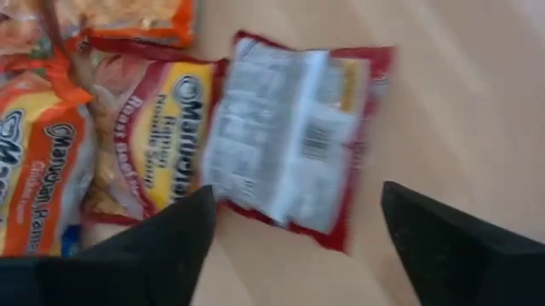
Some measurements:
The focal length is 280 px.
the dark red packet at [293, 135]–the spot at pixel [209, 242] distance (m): 0.105
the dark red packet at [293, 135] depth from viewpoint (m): 0.185
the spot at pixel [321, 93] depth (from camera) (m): 0.186
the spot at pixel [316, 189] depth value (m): 0.186
